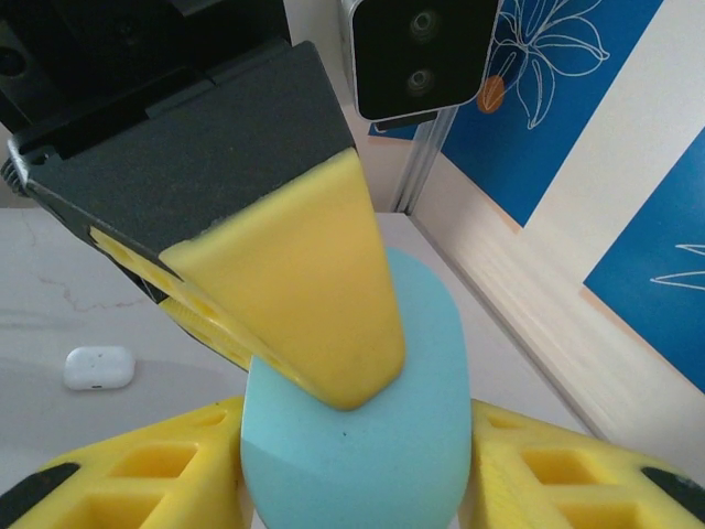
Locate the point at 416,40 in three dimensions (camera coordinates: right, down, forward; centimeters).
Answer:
(1.9, -6.1, 11.8)

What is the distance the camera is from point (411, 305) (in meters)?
0.080

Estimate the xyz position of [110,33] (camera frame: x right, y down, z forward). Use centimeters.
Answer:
(-4.6, -4.4, 8.2)

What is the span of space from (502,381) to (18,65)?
1.934ft

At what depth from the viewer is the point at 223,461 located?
67 millimetres

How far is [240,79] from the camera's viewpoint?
8.3 cm

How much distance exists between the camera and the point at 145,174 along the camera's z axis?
7.2 centimetres

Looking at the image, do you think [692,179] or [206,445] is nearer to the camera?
[206,445]

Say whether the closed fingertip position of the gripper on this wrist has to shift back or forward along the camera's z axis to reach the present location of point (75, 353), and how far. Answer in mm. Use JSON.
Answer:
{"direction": "forward", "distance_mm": 316}

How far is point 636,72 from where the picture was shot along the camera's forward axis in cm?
50.6

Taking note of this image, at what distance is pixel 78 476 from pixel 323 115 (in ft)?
0.220

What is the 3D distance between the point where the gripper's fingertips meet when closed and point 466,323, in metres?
0.581

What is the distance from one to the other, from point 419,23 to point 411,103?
24 millimetres

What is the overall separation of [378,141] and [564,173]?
336 millimetres

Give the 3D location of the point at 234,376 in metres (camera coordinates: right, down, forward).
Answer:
(-0.124, 0.122, 0.463)

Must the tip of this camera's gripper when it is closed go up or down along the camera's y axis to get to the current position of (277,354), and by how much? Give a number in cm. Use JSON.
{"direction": "up", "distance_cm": 2.0}

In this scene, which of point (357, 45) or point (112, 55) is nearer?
point (112, 55)

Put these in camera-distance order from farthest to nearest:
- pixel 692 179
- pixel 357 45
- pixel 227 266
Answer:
pixel 692 179 > pixel 357 45 > pixel 227 266

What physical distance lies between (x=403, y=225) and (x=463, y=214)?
0.115 m

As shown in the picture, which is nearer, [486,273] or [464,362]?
[464,362]

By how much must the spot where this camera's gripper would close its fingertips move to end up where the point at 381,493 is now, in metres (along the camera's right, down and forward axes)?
(0.003, 0.001, -0.028)

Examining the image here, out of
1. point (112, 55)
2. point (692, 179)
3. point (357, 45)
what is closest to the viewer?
point (112, 55)

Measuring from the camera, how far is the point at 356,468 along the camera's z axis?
0.220ft

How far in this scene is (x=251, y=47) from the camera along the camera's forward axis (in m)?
0.090

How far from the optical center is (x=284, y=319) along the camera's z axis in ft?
0.217

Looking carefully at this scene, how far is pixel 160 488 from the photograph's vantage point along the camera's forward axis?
0.058 metres
